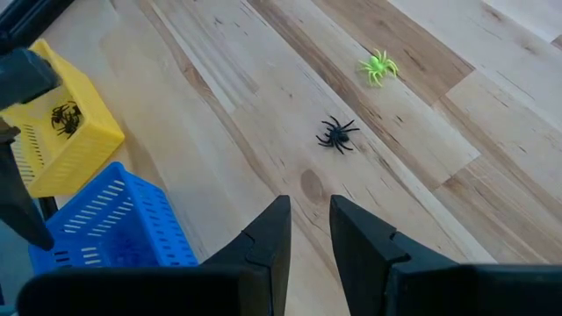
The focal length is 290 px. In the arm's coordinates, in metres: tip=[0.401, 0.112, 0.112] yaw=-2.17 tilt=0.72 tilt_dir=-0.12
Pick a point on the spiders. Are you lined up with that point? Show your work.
Spiders: at (336, 134)
Where the gripper would land if lowered straight down: (359, 221)
Offset right in the image ≈ -0.013 m
Offset up in the image ≈ 0.070 m
Image right, in the arm's axes = (cos(yaw), sin(yaw)) = (cos(-2.17), sin(-2.17)) = (-0.564, -0.826)
Image up, in the arm's axes = (-sin(yaw), cos(yaw)) = (0.826, -0.564)
Move = offset right × image right + offset up × image up = -0.013 × (-0.564, -0.826) + 0.070 × (0.826, -0.564) = (0.065, -0.029) m
Target = tip + move = (0.401, 0.112) + (0.065, -0.029) = (0.466, 0.083) m
Distance to move = √(0.065² + (-0.029)²) = 0.071 m
Lined up (within 0.02 m)? 0.071 ≥ 0.02, so no
